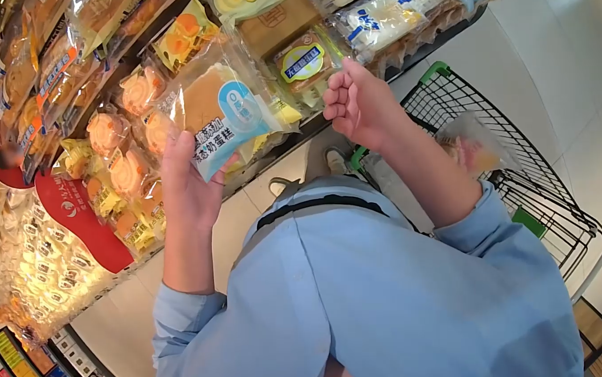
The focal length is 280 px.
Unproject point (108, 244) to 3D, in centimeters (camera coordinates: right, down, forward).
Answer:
(-39.6, 12.2, 45.9)

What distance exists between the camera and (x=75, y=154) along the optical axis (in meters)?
0.399

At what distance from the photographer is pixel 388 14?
1.045 ft

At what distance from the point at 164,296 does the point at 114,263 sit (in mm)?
212

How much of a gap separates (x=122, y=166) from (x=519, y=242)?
605 mm

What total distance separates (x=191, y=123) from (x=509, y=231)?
0.400 m

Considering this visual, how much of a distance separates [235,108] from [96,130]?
348 mm

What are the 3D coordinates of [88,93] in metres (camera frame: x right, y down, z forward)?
(-0.347, -0.149, 0.328)

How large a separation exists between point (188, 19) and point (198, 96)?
178 mm

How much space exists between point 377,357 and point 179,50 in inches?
17.39

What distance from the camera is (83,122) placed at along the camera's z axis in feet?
1.365

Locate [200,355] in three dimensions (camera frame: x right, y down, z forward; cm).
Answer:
(-11.1, 18.9, 25.3)

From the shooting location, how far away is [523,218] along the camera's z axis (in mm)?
727

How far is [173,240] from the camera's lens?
310 mm

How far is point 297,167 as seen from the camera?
1456 mm

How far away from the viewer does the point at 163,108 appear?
25.8 centimetres

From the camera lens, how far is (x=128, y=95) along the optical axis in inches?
14.77

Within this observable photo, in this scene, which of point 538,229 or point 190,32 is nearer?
point 190,32

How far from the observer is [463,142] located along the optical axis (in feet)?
2.484
